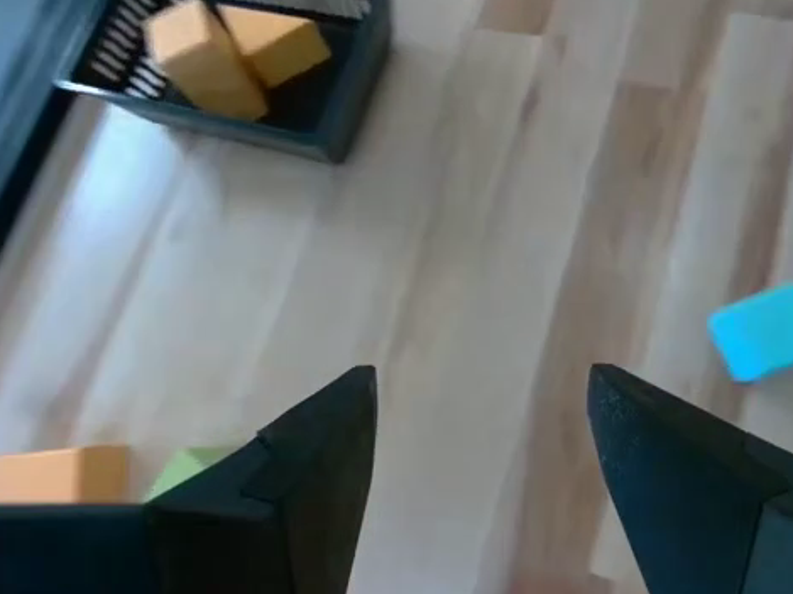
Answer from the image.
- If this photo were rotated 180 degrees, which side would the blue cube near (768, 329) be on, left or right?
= left
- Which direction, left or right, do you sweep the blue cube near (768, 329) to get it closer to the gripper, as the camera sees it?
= left
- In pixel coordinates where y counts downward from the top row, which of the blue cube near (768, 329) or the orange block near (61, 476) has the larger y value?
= the orange block
